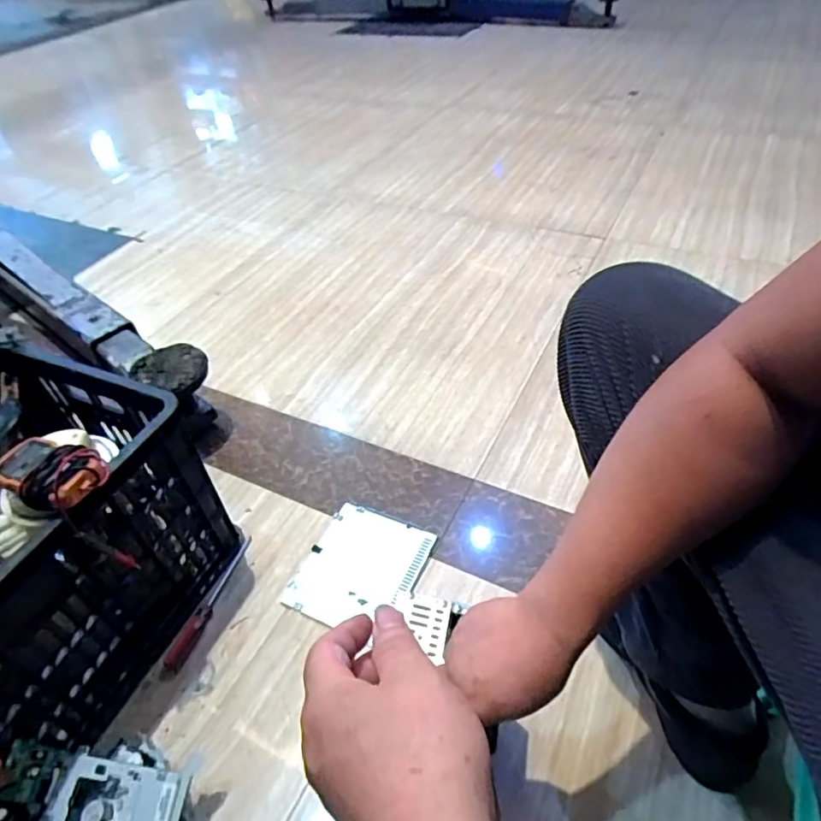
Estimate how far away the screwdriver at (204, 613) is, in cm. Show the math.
Edge pixels: (249, 536), (163, 678)
True size across the line of sight ~ 22.2 cm
Apparent size = sqrt((249 - 163)**2 + (678 - 536)**2) = 166 px
Focal length ~ 560 px
Distance = focal length * true size / apparent size = 560 * 22.2 / 166 = 74.9 cm
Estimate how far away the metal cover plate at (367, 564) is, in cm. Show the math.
Edge pixels: (384, 515), (330, 626)
True size across the line of sight ~ 17.1 cm
Apparent size = sqrt((384 - 330)**2 + (626 - 515)**2) = 123 px
Distance = focal length * true size / apparent size = 560 * 17.1 / 123 = 77.9 cm
